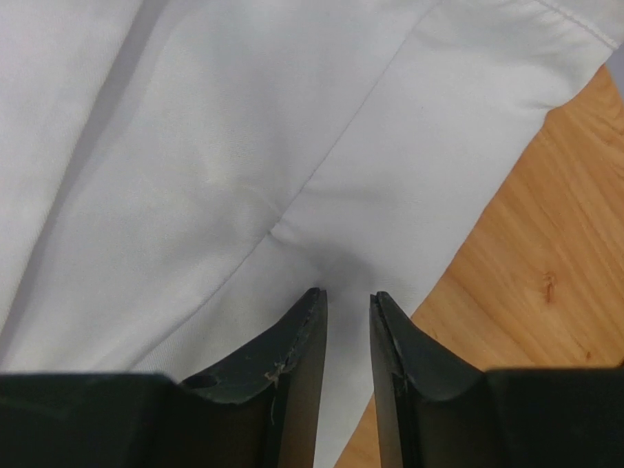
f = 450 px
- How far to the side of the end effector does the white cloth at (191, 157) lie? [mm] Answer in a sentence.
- The lateral shift required before the jaws line up with the white cloth at (191, 157) is 43 millimeters left.
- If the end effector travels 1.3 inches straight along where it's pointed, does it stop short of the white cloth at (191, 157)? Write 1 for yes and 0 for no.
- 0
